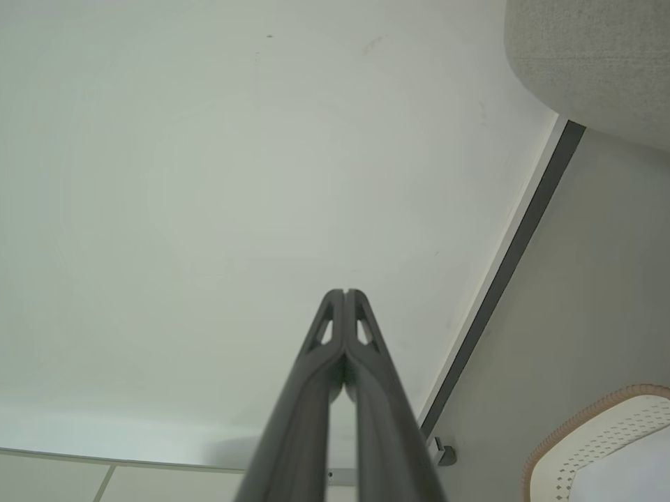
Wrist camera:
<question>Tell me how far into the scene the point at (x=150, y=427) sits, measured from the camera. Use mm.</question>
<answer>Around 1006 millimeters</answer>
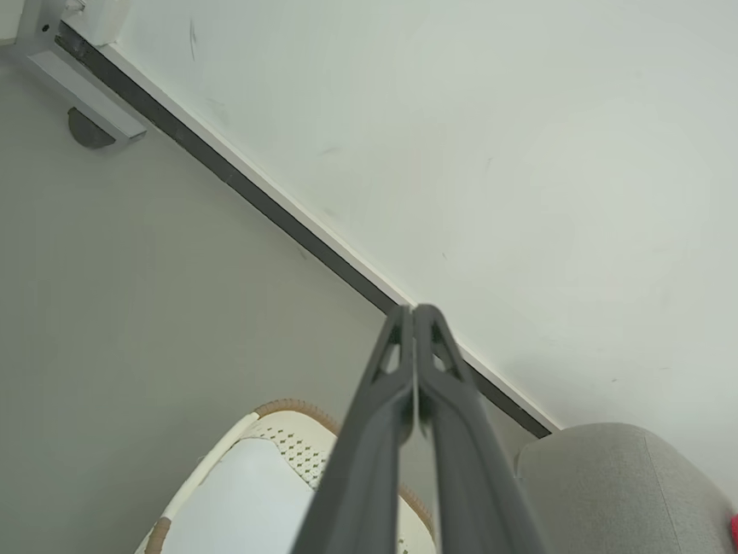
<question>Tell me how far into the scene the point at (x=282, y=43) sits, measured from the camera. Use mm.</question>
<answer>Around 649 millimeters</answer>
